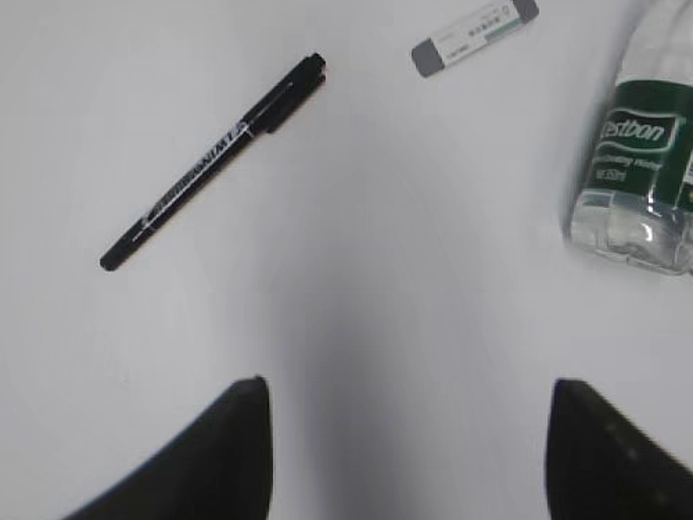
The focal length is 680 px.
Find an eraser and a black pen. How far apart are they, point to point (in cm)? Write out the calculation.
Eraser: at (476, 33), depth ≈ 33.5 cm
Black pen: at (214, 162), depth ≈ 32.1 cm
Offset in the image plane ≈ 14.1 cm
Depth offset = 33.5 - 32.1 = 1.4 cm
Distance = √(offset in the image plane² + depth offset²) = √(14.1² + 1.4²) = 14.2 cm
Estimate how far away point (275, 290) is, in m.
0.34
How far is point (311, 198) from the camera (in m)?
0.34
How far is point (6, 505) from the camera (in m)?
0.32
